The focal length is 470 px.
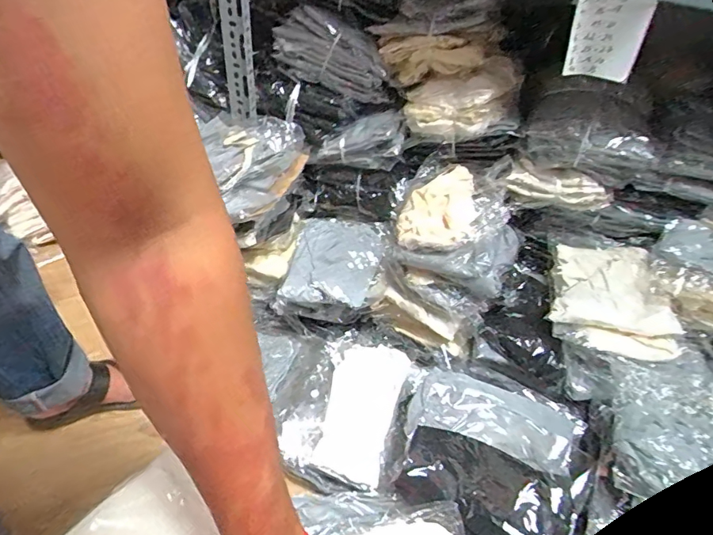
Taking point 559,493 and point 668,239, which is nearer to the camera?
point 559,493

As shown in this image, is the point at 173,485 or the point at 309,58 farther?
the point at 309,58

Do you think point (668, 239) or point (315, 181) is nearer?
point (668, 239)

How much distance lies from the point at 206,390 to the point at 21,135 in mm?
149

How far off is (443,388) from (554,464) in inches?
7.68

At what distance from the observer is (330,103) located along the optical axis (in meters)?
0.966

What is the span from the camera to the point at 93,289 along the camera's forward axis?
24.7 cm

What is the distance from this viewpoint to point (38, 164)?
191mm

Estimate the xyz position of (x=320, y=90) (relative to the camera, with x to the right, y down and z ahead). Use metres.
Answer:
(-0.074, -0.363, 0.965)

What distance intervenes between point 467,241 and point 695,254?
0.392 m

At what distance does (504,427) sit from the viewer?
2.418 feet

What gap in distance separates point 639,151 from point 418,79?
413 millimetres

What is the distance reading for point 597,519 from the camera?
0.672 meters

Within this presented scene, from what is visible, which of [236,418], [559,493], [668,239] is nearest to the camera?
[236,418]

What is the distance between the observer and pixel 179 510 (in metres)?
0.444

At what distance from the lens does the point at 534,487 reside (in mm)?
689

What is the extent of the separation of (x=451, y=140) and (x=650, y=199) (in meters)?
0.384

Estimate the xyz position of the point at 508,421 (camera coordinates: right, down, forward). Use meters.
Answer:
(0.239, 0.243, 0.742)

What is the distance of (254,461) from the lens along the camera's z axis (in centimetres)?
28.8

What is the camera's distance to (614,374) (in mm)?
764

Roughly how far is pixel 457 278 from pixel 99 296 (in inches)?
25.70

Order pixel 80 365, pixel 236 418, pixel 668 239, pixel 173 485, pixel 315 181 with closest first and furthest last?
pixel 236 418
pixel 173 485
pixel 80 365
pixel 668 239
pixel 315 181

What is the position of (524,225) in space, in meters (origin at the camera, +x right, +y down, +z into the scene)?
(0.364, -0.092, 1.022)
